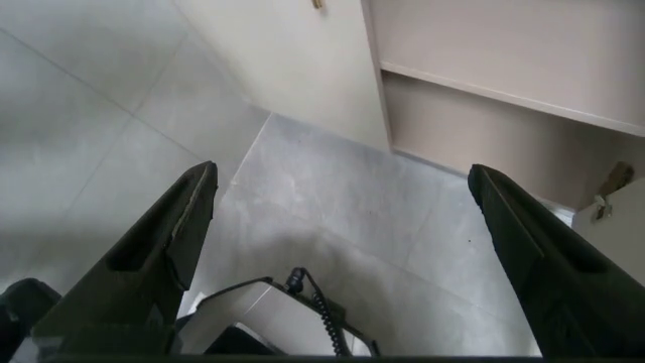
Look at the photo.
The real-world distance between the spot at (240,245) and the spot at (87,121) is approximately 48.8 centimetres.
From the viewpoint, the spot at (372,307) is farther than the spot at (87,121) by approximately 19.9 centimetres.
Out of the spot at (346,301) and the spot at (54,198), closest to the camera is the spot at (54,198).
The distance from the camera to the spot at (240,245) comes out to 93.1 centimetres.
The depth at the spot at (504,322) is 71.4 centimetres.
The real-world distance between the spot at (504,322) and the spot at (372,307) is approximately 28.6 centimetres.
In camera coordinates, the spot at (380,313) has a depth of 77.8 centimetres.
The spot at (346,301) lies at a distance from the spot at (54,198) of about 64.1 centimetres.
